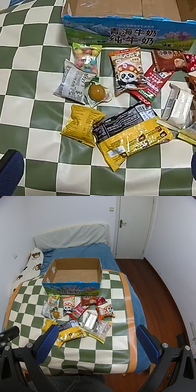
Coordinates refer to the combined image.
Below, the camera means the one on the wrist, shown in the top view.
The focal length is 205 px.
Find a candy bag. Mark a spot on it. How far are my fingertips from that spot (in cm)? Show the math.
Where the fingertips would meet: pixel (110, 146), depth ≈ 13.1 cm
Candy bag: pixel (85, 57), depth ≈ 51.3 cm
Ahead = object depth − fingertip depth = 51.3 − 13.1 = 38.2 cm
Right of the fingertips ≈ -6.3 cm
Down from the fingertips ≈ -12.5 cm
Total distance = √(ahead² + right² + down²) = √(38.2² + (-6.3)² + (-12.5)²) = 40.7 cm
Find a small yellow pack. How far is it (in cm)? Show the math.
Position in the image: (81, 123)
Opposite edges: (77, 140), (90, 107)
Apparent size = √((90 − 77)² + (140 − 107)²) = 35 px
True size ≈ 8.3 cm
Distance from the camera = focal length × true size ÷ apparent size = 205 × 8.3 ÷ 35 = 48.6 cm
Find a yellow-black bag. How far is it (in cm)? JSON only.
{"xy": [132, 138], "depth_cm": 45.7}
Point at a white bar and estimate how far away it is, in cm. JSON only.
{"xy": [179, 104], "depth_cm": 47.9}
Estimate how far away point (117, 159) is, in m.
0.45
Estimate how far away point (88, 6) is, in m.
0.59
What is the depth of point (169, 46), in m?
0.52
